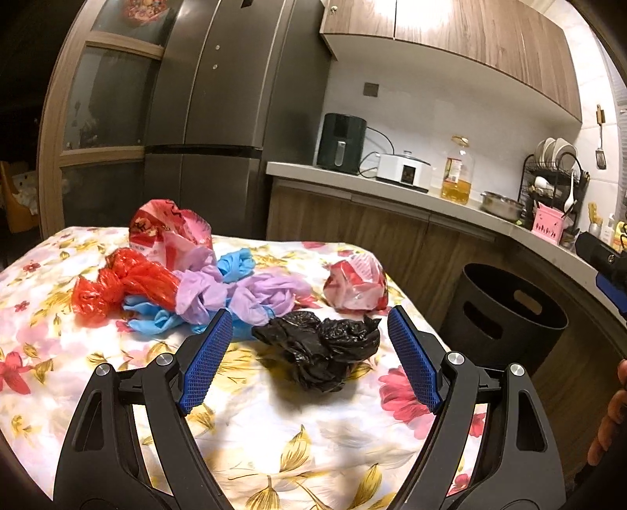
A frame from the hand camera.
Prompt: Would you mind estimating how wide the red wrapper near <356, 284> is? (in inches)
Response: 3.4 in

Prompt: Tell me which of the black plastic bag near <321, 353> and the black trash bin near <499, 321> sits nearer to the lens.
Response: the black plastic bag

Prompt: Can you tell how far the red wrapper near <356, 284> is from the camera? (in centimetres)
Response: 29.6 cm

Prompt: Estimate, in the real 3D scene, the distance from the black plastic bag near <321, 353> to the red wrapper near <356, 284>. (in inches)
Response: 6.2 in

